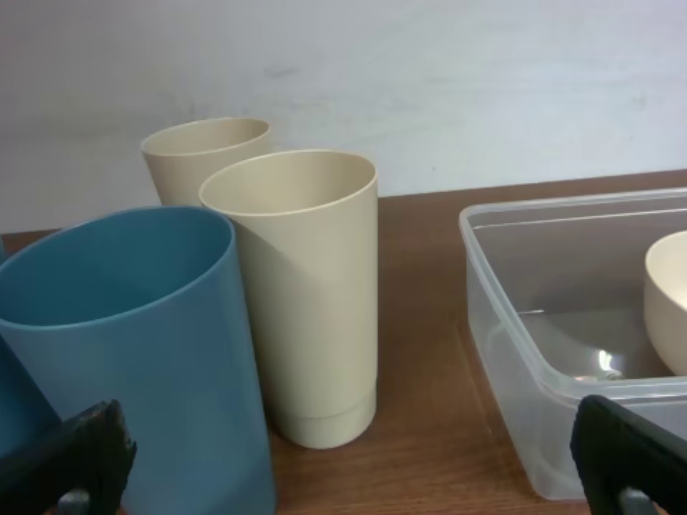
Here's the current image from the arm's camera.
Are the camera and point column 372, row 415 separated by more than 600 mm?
No.
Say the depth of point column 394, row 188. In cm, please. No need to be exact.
64 cm.
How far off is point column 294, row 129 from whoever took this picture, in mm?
About 601 mm from the camera.
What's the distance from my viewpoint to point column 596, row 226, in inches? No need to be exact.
I'd say 14 in.
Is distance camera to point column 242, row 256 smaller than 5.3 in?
No.
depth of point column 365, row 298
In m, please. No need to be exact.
About 0.25 m.
